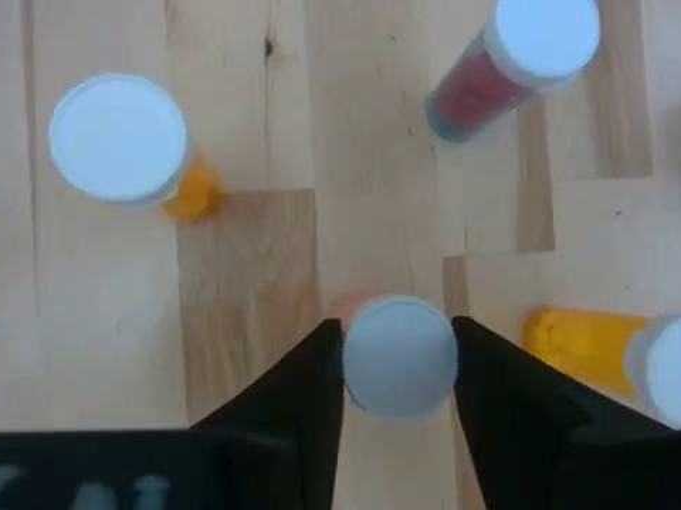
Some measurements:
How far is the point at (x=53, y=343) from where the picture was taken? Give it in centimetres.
Depth: 14.5 centimetres.

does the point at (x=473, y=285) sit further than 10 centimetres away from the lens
Yes.

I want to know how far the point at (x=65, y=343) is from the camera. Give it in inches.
Close to 5.7 inches.

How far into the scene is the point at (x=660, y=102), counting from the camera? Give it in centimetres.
Maybe 17.4 centimetres.

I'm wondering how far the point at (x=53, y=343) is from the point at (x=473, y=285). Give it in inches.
Best guess: 5.5 inches.

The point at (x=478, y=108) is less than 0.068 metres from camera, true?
No.

